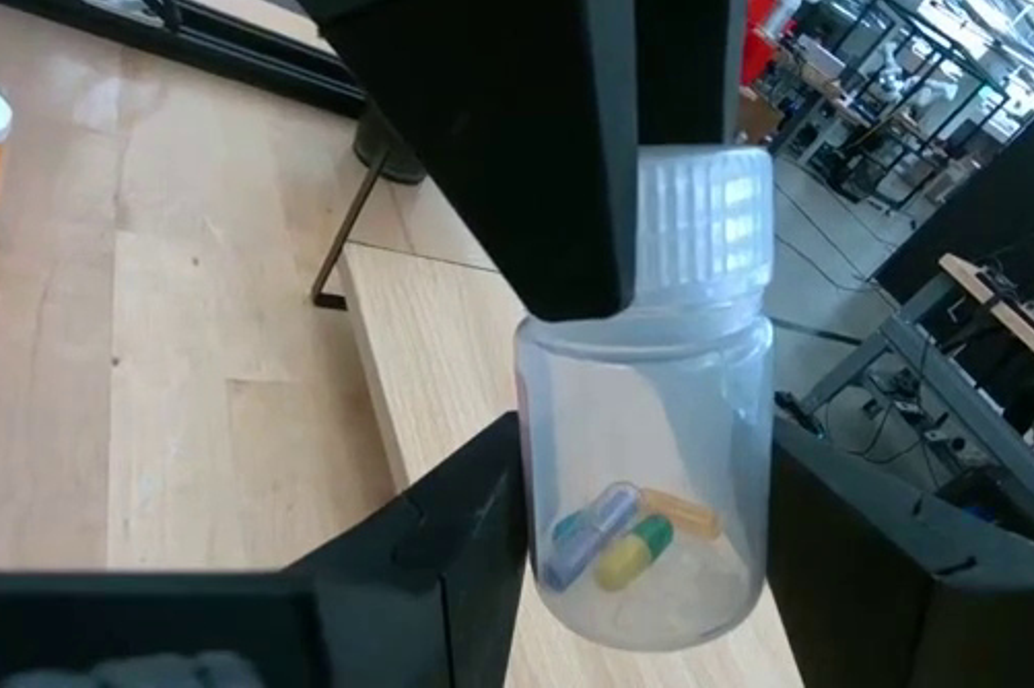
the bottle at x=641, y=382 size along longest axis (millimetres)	64
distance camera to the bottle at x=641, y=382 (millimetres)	78
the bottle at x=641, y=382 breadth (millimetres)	32
